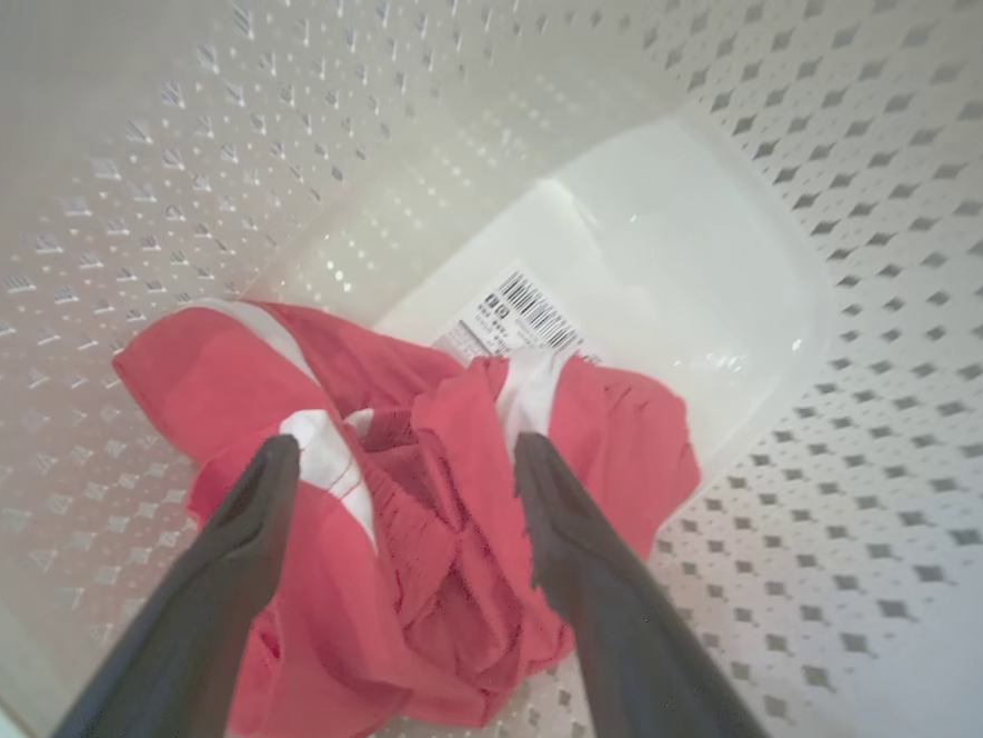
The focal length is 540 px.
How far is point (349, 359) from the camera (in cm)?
22.1
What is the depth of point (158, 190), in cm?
15.2
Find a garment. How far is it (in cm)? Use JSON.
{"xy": [405, 565], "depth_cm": 17.9}
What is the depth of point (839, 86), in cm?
15.5
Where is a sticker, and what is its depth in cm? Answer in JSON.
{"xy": [513, 320], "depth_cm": 24.6}
